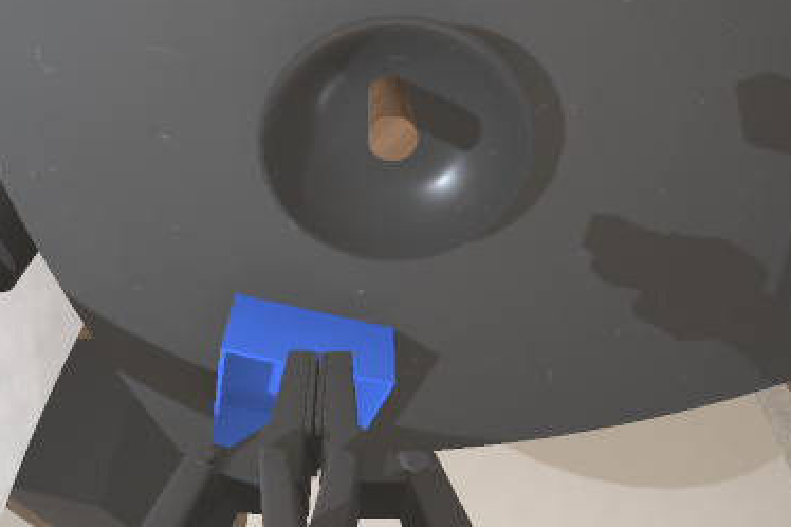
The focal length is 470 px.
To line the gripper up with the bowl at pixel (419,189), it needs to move 0.047 m right.
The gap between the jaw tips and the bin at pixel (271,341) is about 0.238 m.
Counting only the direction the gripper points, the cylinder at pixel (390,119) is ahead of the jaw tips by 0.128 m.
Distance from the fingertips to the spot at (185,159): 0.228 m.
